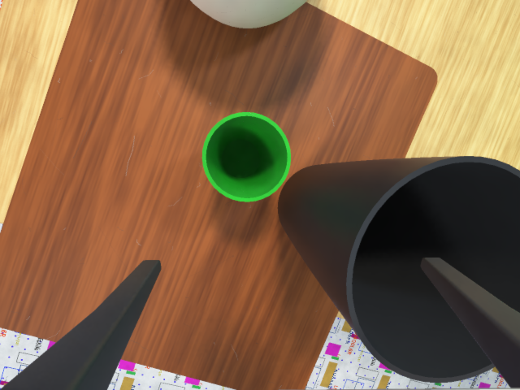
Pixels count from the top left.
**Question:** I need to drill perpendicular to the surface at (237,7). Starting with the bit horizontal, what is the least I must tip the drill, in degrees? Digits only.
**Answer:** 4

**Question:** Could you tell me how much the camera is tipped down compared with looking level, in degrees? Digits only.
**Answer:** 80

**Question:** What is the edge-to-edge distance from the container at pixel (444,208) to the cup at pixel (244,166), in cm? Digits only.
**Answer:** 2

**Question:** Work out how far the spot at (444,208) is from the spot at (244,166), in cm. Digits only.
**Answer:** 20

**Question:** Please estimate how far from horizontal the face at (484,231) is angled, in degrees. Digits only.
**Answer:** 89

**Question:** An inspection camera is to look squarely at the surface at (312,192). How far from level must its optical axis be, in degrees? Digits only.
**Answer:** 2

